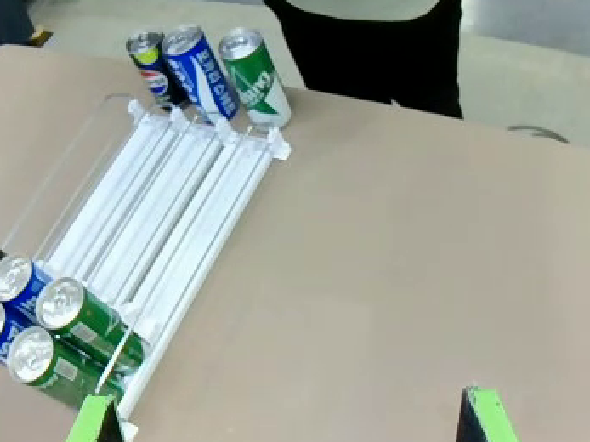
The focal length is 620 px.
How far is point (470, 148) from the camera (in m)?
0.67
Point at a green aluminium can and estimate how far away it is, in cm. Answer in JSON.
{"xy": [245, 58], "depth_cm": 65.7}
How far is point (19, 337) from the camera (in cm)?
51.1
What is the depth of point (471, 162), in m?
0.66
